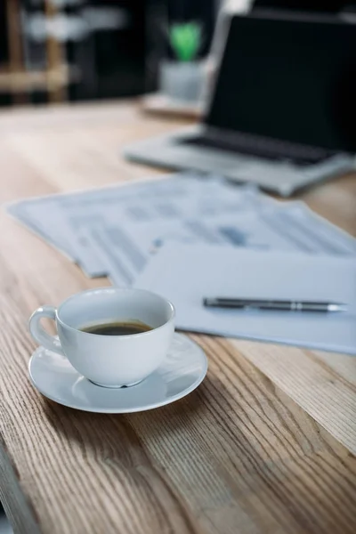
Edge to edge, how wide is the silver pen, in cm?
~0.9 cm

narrower than 4 cm, the white coffee cup? Write 1 for yes and 0 for no.
0

What size is the laptop keyboard along its longest edge, in cm?
~22.9 cm

Please, the length of the white saucer, in cm?
~14.2 cm

Which would be longer on a tape measure, the white coffee cup or the silver pen?
the silver pen

Work out how long the cup rim is. Measure in cm.
~10.4 cm

